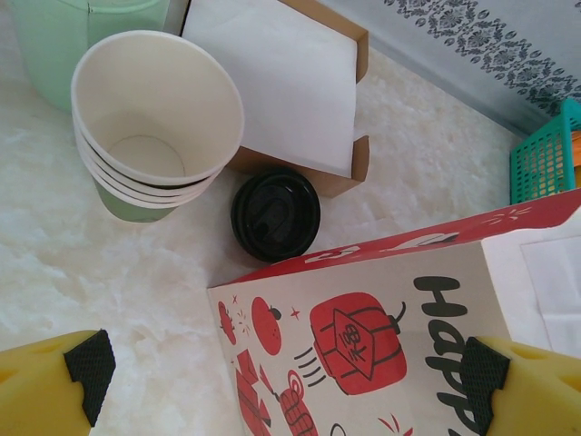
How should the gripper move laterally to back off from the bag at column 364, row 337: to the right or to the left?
Left
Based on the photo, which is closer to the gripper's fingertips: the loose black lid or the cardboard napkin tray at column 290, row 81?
The loose black lid
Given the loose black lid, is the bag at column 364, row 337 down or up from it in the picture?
Down
